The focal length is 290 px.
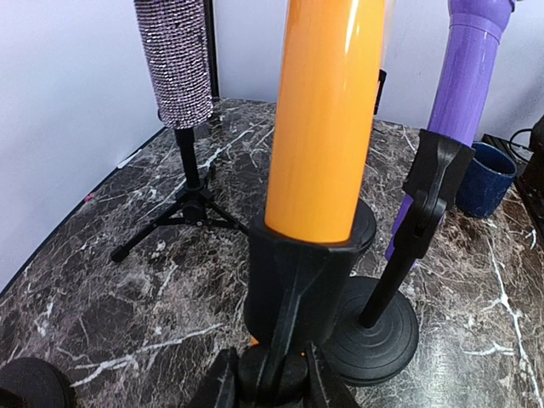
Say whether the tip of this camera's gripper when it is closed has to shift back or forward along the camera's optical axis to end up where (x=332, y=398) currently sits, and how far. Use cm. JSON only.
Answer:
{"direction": "back", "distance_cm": 3.3}

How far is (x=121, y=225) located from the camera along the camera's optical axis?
354 millimetres

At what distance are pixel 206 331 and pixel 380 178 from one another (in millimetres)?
329

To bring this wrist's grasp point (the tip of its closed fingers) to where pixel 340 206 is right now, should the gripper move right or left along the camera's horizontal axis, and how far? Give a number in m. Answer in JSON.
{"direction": "right", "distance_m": 0.022}

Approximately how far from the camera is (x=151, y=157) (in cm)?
47.4

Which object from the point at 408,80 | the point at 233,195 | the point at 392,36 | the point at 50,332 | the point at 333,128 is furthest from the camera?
the point at 408,80

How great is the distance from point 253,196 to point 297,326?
30.9 centimetres

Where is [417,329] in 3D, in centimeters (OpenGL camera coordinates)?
(14.2, -11.6, -23.0)

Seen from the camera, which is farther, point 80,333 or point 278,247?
point 80,333

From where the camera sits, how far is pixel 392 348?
219 mm

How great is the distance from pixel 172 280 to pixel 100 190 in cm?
22.3

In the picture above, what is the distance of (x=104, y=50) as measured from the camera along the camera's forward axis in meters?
0.38

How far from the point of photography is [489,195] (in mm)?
326

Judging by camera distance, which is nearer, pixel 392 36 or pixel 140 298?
pixel 140 298

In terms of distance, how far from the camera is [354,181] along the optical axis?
9.1 centimetres

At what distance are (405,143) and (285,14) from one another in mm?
393

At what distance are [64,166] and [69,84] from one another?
0.405ft

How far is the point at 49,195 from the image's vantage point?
349 millimetres

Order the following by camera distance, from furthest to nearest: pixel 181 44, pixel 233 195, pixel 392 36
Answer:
pixel 392 36
pixel 233 195
pixel 181 44

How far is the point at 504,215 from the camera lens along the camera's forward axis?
35.7cm

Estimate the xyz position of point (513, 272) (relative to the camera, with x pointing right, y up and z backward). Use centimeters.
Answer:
(32.6, -8.8, -27.8)

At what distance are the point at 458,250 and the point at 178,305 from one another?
339mm

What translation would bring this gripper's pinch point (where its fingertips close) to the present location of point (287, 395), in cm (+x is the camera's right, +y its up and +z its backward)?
(0.4, 0.3, 2.5)

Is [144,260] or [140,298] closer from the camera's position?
[140,298]

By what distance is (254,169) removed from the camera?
0.44 m

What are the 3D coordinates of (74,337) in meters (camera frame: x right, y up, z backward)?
(-0.195, -0.136, -0.233)

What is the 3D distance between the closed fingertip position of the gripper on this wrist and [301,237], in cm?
4.5
